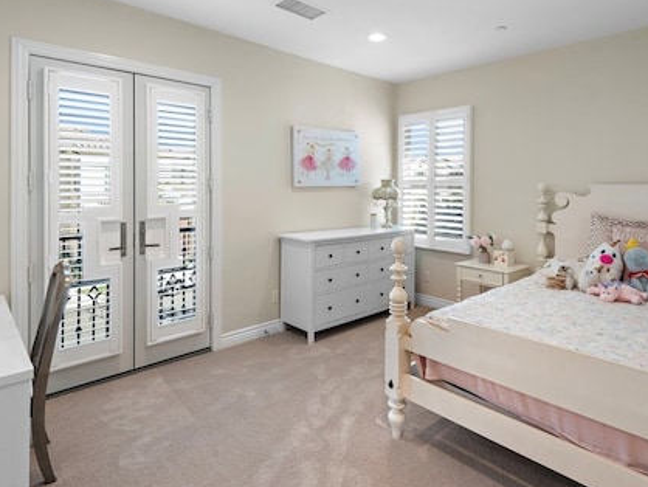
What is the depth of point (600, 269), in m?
2.63
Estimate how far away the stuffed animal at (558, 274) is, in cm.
276.6
